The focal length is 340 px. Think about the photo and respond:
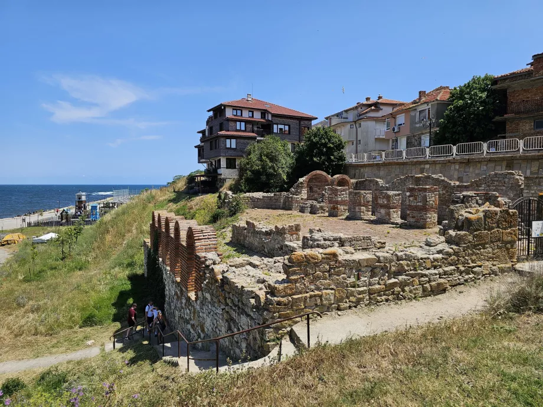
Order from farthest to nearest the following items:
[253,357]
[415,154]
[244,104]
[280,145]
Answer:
[244,104] > [280,145] > [415,154] > [253,357]

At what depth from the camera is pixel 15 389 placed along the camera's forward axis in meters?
8.59

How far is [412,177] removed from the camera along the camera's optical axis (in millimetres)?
20516

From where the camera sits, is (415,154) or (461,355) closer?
(461,355)

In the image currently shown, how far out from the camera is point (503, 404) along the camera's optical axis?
363 centimetres

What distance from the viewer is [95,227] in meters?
30.5

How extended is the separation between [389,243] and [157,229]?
34.0 ft

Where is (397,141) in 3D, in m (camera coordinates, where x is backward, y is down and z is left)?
(-41.72, -7.49, -15.29)

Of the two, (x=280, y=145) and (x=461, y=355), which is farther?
(x=280, y=145)

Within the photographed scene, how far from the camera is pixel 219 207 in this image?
89.6 ft

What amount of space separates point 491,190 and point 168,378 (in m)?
16.9

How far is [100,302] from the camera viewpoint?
1543 centimetres

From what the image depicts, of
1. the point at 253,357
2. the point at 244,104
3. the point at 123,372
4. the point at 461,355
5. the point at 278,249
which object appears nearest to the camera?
the point at 461,355

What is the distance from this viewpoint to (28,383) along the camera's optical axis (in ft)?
30.1

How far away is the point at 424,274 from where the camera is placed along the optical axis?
7715mm

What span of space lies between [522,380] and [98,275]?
19657 millimetres

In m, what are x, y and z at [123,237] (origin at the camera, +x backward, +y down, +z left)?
(-26.22, 2.59, 11.32)

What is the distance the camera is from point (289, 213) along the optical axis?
23.6 meters

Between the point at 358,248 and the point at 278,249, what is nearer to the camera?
the point at 358,248

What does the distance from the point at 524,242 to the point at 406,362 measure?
8321 mm

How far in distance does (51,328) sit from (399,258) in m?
13.5

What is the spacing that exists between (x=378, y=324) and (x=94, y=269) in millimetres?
19483

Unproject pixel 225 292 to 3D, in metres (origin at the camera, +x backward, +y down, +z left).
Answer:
(-7.64, 1.97, 1.02)
